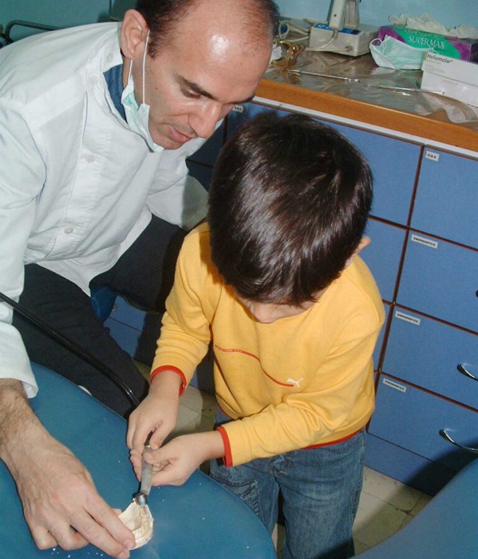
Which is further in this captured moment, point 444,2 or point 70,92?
point 444,2

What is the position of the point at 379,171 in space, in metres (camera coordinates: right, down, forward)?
(0.28, -0.22, 1.33)

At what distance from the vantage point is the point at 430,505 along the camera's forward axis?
25.6 inches

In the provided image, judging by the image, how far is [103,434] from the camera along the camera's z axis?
0.83m

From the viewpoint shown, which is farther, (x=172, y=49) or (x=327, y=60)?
(x=327, y=60)

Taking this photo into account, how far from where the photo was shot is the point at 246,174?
0.76 metres

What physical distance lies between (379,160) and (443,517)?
84 cm

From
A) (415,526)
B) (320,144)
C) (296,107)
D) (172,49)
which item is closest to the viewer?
(415,526)

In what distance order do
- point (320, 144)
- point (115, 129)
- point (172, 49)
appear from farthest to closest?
point (115, 129), point (172, 49), point (320, 144)

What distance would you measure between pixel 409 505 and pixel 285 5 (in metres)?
1.39

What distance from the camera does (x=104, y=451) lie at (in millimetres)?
816

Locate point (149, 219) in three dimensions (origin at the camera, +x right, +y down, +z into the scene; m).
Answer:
(-0.20, -0.14, 1.50)

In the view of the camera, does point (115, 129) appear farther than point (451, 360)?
No

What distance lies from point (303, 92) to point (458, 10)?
0.59 m

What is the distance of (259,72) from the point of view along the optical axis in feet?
3.31

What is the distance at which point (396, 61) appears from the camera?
1563mm

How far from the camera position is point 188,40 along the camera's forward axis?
96 cm

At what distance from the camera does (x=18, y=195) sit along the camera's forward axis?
105cm

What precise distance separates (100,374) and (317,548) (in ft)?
1.59

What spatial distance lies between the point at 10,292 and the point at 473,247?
874mm

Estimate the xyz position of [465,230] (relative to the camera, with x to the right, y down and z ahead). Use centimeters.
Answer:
(45, -10, 130)

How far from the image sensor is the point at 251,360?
1.02m

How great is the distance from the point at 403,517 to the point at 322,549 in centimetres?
55
